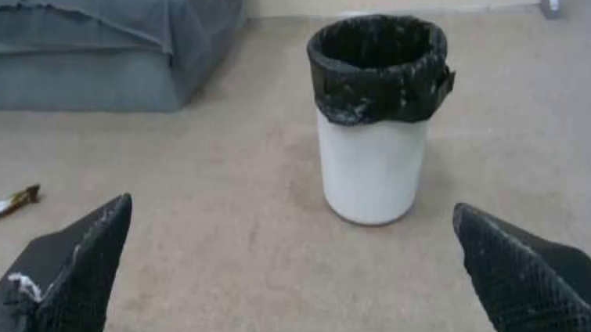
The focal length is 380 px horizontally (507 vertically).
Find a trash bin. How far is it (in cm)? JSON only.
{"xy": [384, 77], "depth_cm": 61.3}
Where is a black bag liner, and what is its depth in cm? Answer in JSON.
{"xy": [353, 81], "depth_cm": 63.8}
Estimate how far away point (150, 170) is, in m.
1.025
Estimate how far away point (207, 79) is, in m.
1.387
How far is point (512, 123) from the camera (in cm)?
93.9
